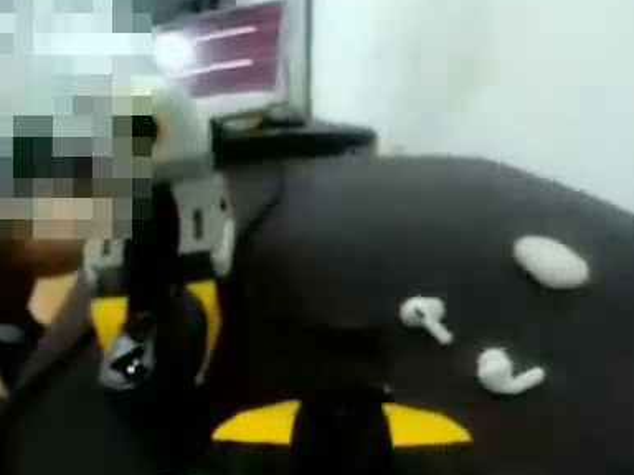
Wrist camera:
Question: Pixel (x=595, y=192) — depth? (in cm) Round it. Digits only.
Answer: 45

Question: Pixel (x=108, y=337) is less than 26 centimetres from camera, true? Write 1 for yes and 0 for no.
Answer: 1

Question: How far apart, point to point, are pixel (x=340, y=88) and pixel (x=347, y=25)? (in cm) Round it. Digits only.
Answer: 34

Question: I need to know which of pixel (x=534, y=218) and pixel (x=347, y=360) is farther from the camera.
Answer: pixel (x=534, y=218)

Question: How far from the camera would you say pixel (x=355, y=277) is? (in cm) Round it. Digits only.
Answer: 23

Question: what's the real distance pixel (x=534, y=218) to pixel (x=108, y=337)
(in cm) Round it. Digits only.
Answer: 40

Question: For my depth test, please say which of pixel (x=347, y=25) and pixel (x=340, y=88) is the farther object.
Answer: pixel (x=340, y=88)

